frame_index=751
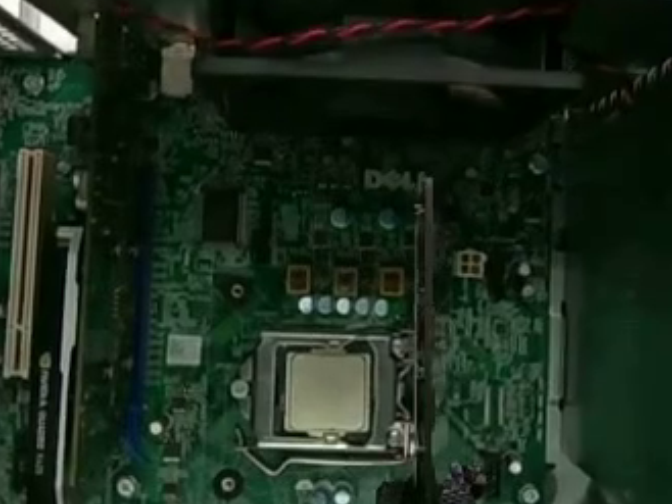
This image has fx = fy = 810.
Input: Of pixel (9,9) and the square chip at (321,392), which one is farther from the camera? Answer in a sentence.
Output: The square chip at (321,392) is more distant.
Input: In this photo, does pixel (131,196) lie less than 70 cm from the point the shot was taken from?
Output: Yes.
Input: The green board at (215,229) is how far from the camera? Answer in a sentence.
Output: The green board at (215,229) sits about 32.4 cm away.
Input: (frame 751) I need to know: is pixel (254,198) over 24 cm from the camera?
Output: Yes.
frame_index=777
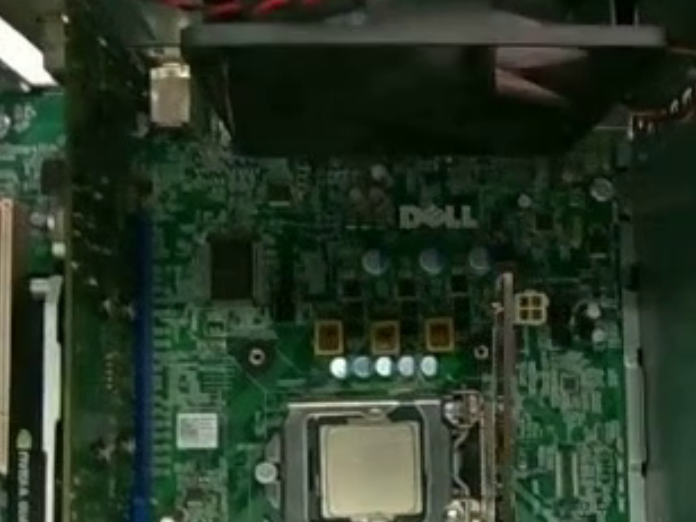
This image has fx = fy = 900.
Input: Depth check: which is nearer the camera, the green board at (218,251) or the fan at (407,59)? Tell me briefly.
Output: The fan, by the look of it.
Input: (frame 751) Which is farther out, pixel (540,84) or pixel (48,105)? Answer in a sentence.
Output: Pixel (48,105) lies farther out.
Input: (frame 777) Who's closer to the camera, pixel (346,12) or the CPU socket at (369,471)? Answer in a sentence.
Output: That would be pixel (346,12).
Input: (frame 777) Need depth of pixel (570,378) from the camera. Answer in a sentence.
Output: The depth is 30.1 cm.
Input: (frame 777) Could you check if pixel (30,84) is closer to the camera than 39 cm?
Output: Yes.
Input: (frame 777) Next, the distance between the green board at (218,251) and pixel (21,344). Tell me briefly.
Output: ~8.5 cm
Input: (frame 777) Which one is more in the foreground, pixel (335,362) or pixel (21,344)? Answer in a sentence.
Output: That's pixel (21,344).
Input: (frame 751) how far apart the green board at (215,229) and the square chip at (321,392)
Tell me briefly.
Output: approx 7.6 cm
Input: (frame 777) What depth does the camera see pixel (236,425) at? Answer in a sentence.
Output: I'd say 30.1 cm.
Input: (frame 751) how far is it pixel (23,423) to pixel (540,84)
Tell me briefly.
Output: Around 24.3 cm, point to point.
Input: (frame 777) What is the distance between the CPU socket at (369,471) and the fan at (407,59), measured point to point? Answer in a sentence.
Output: They're about 15.5 cm apart.
